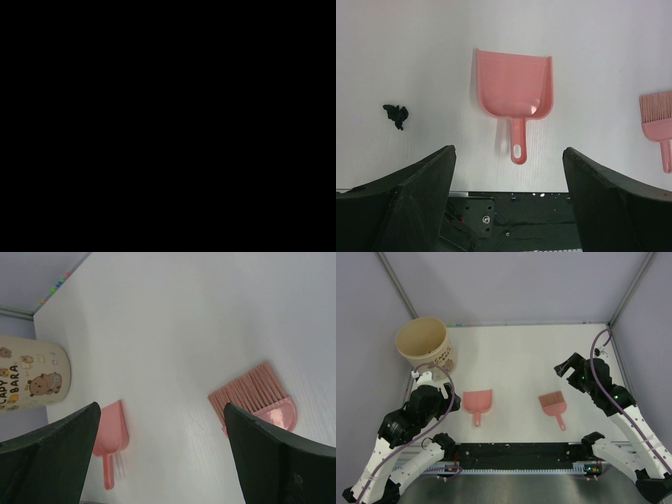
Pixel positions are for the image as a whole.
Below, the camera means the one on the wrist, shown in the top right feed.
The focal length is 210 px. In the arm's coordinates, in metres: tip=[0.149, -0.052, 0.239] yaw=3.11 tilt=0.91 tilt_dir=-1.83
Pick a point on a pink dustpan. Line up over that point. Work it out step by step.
Pink dustpan: pixel (515, 89)
Spot straight below the gripper: (474, 138)
Gap right in the image ≈ 0.078 m
Gap up in the image ≈ 0.092 m
Image right, in the arm's axes = (cos(yaw), sin(yaw)) = (cos(3.11), sin(3.11)) = (-1.000, 0.032)
Image up, in the arm's axes = (-sin(yaw), cos(yaw)) = (-0.032, -1.000)
Move = gap right · image right + gap up · image up = 0.078 · (-1.000, 0.032) + 0.092 · (-0.032, -1.000) = (-0.081, -0.090) m
New position = tip + move = (0.149, -0.052) + (-0.081, -0.090) = (0.068, -0.142) m
Length of the move = √((-0.081)² + (-0.090)²) = 0.121 m
Already lined up (within 0.02 m)? 0.121 ≥ 0.02, so no
